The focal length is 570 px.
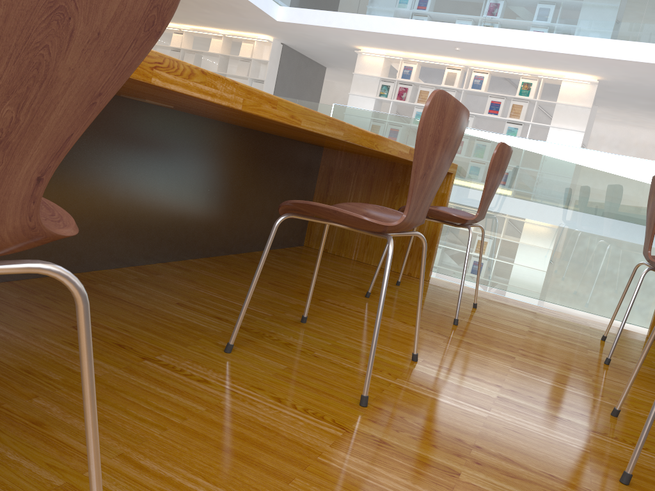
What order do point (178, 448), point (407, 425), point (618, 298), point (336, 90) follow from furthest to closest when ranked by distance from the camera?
1. point (336, 90)
2. point (618, 298)
3. point (407, 425)
4. point (178, 448)

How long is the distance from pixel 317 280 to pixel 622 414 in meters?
1.22

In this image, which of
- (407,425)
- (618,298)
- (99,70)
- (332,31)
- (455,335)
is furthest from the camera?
(332,31)

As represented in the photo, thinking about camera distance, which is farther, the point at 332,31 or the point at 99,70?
the point at 332,31

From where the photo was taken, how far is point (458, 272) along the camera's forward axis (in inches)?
117

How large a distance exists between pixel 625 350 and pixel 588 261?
0.57m

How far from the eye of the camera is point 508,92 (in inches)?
410

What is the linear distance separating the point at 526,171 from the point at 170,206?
68.6 inches

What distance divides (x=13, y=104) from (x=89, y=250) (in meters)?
1.48

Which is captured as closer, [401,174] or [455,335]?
[455,335]

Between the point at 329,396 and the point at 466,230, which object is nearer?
the point at 329,396

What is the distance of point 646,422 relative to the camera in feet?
3.69

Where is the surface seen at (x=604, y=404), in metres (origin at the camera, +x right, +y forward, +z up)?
(0.77, 1.58, -0.44)

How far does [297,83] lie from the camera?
11051 millimetres

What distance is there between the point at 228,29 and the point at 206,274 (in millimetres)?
8921

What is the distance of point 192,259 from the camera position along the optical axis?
226 centimetres

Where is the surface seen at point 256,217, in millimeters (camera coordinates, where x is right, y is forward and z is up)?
(-331, 2634, 129)

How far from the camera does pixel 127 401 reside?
1.03 metres

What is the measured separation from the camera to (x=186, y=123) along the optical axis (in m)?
2.03

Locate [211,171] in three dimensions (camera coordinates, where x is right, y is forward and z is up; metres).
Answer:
(-0.46, 2.24, 0.29)

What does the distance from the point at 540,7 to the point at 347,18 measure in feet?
8.47

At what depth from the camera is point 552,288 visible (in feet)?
9.23

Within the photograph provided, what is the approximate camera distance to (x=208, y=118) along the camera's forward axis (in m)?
2.14
